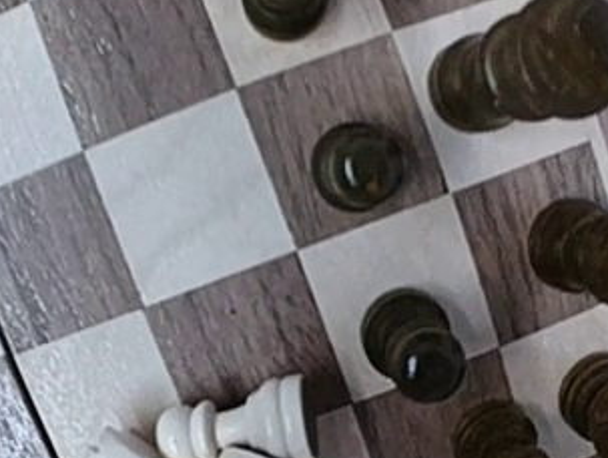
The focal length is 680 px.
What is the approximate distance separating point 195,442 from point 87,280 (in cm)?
3.5

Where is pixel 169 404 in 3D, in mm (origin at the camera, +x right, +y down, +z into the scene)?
(-25, 33, 123)

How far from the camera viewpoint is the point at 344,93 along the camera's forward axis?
0.119m

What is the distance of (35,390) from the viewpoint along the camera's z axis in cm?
12.1

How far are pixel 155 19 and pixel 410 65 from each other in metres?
0.046

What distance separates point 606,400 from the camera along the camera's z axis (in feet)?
0.355

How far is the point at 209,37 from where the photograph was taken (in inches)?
4.60

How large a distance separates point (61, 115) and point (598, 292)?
9.6 cm

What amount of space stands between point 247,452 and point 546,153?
0.249ft

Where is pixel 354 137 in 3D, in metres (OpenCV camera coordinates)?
(0.007, -0.013, 0.096)

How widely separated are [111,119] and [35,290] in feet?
0.114

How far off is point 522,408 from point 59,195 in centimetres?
9.7

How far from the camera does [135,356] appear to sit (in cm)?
12.1

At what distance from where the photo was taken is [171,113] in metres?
0.118

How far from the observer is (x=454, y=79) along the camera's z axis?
108mm

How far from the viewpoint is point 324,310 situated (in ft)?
0.400

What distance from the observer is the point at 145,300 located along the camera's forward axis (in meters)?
0.121

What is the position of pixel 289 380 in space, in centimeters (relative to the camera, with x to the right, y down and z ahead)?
(-0.2, 2.6, 11.5)
